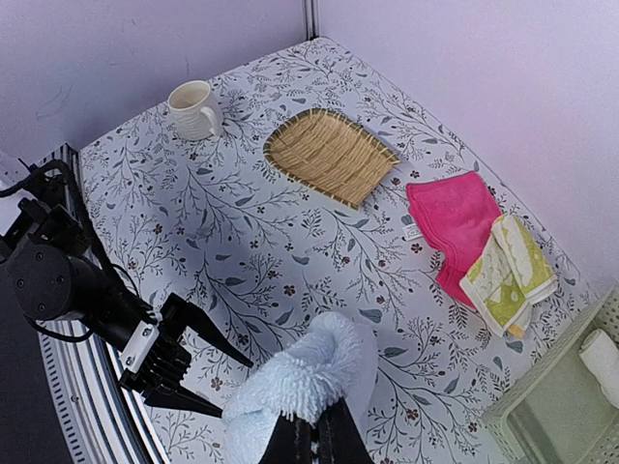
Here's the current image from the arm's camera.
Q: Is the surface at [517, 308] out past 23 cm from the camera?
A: yes
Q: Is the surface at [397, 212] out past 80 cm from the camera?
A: no
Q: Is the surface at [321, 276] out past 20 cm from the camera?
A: yes
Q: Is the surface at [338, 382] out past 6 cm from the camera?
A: yes
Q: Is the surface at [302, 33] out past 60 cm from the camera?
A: yes
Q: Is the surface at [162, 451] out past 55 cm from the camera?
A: no
